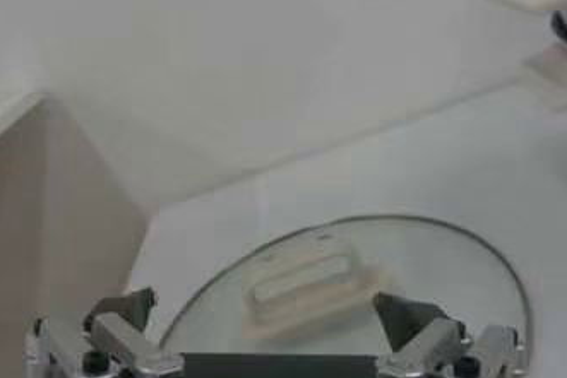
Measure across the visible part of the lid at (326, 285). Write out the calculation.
Actual size ≈ 25.4 cm
Endpoints: (208, 285), (519, 285)
Apparent size = 519 - 208 = 311 px
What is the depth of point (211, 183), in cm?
71.0
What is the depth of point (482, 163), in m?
0.526
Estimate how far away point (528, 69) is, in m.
0.361
